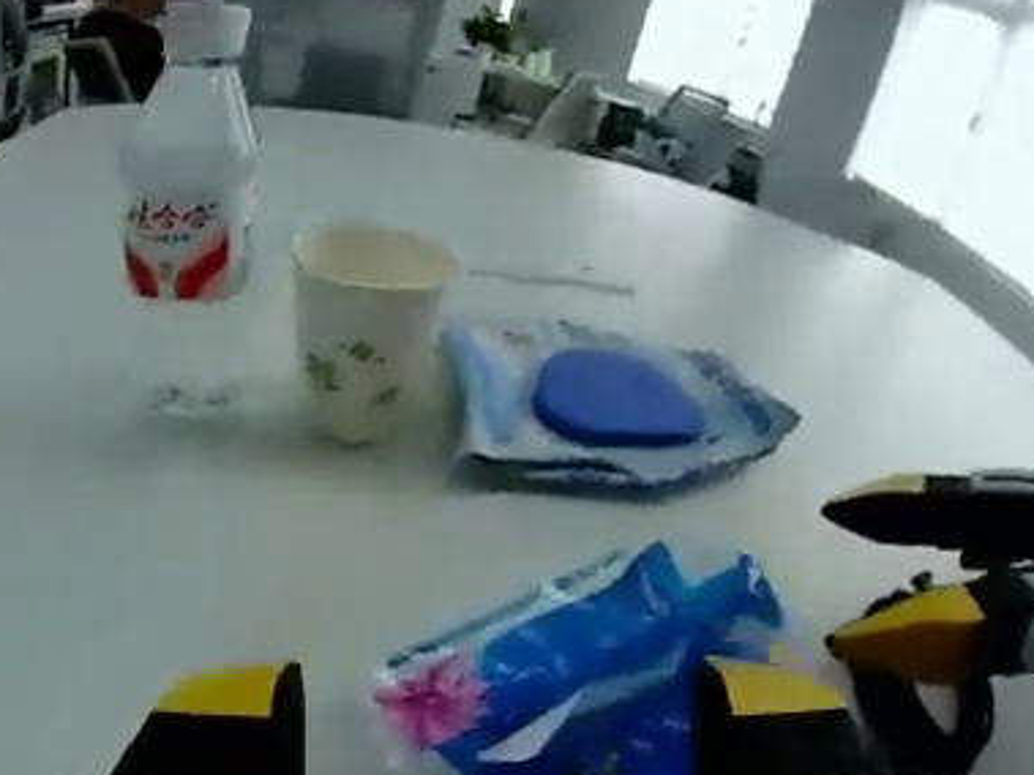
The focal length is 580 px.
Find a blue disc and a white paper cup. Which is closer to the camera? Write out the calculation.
Blue disc: at (596, 397), depth ~ 29.3 cm
White paper cup: at (383, 268), depth ~ 26.1 cm
Compare the depths: 26.1 < 29.3
Answer: white paper cup
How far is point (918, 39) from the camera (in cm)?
181.0
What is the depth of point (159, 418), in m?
0.225
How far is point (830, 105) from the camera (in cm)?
231.6
